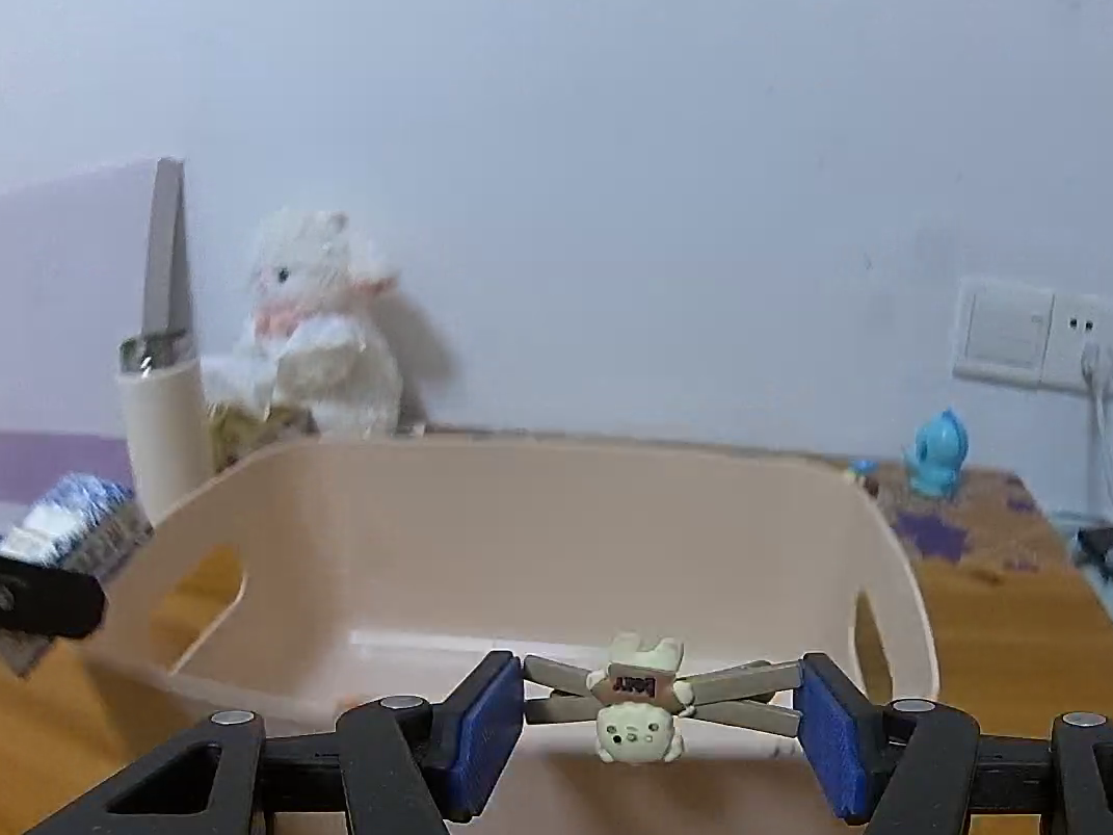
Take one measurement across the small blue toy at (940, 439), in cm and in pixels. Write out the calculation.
Real size ≈ 7.5 cm
Opposite edges: (924, 495), (949, 409)
Size in pixels = sqrt((949 - 924)^2 + (495 - 409)^2) = 90 px
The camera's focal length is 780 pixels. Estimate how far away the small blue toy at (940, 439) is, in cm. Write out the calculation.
Distance from the camera = focal length * real size / size in pixels = 780 * 7.5 / 90 = 65.0 cm
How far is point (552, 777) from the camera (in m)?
0.18
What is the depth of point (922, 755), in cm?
8.3
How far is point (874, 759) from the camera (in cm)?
9.7
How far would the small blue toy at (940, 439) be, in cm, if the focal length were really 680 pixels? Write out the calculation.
Distance from the camera = focal length * real size / size in pixels = 680 * 7.5 / 90 = 56.7 cm
